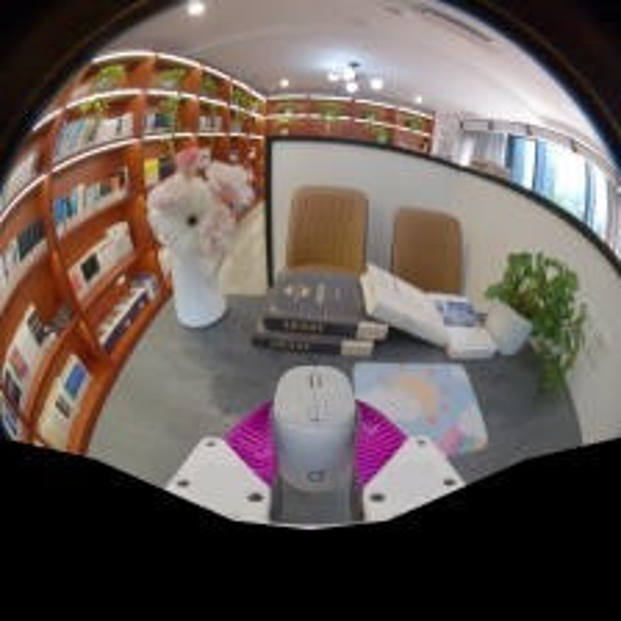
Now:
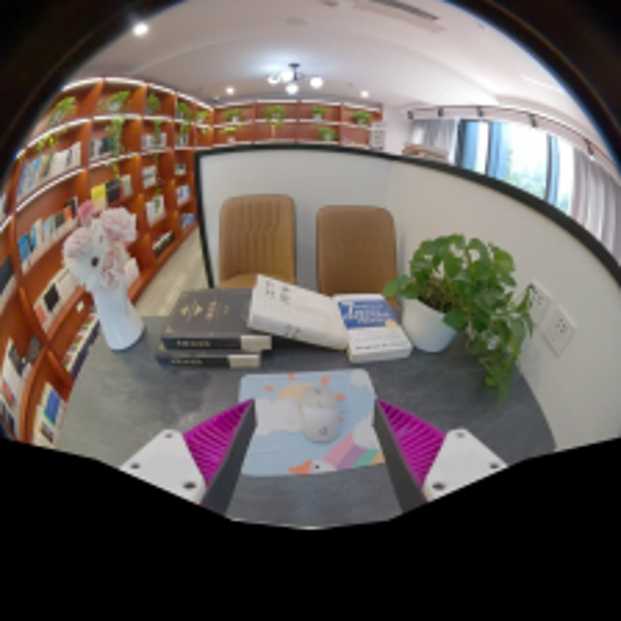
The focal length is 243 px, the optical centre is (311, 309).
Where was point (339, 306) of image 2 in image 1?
[435, 304]
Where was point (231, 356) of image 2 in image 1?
[345, 342]
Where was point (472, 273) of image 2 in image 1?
[554, 287]
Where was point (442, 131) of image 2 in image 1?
[492, 144]
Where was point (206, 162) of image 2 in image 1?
[277, 148]
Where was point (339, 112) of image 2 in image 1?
[393, 115]
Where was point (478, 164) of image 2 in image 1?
[525, 180]
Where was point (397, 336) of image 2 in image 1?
[485, 338]
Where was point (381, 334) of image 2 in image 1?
[471, 334]
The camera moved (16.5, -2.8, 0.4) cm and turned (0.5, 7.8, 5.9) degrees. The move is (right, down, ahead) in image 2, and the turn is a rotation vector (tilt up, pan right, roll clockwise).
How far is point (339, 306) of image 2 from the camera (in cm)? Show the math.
In image 1: (435, 304)
Lens distortion: too large to triangulate
Depth: about 60.5 cm
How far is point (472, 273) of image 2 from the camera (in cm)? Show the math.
In image 1: (554, 287)
Lens distortion: too large to triangulate
Depth: about 34.7 cm
